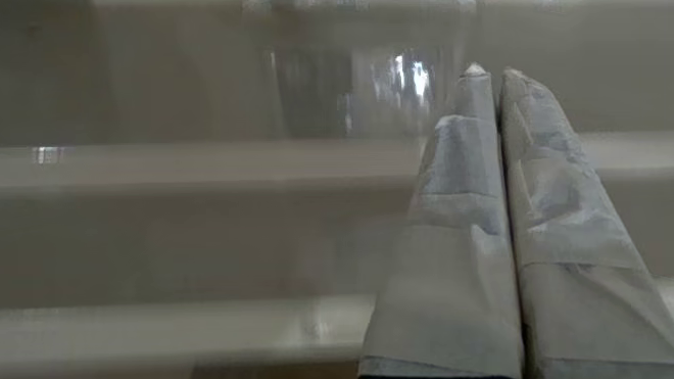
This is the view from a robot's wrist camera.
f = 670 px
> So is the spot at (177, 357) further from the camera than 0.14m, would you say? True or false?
True.
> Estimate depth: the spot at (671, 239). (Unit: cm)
About 19.5cm.
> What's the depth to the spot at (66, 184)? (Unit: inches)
About 9.0in.
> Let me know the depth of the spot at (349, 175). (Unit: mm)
About 223mm.
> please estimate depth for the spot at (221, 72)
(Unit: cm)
About 28.7cm.
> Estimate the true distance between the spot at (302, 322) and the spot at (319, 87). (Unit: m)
About 0.119m.
